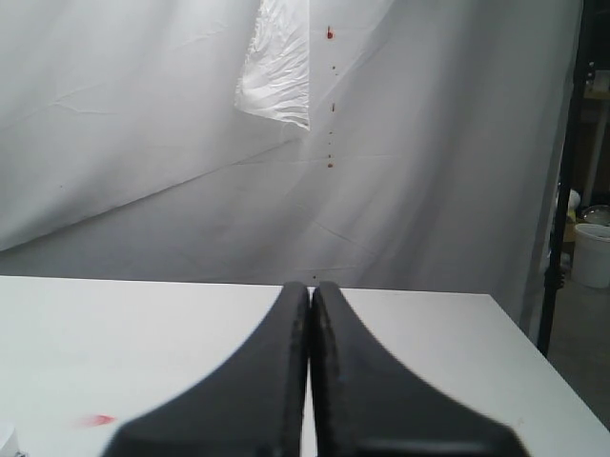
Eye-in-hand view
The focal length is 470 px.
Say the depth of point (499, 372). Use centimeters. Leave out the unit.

52.2

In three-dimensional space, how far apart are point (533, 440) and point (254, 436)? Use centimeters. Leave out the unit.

46.7

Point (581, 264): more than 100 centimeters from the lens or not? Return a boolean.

True

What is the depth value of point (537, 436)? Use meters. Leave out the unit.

0.431

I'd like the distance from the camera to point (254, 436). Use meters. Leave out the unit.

0.052

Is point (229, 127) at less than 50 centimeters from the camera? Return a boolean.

False

